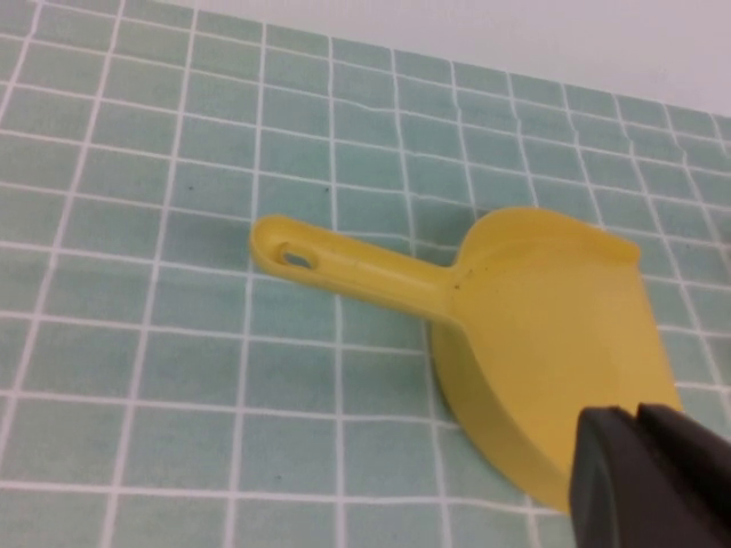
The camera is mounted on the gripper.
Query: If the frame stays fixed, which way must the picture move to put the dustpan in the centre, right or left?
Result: left
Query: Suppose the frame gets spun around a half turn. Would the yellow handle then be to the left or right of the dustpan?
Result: right
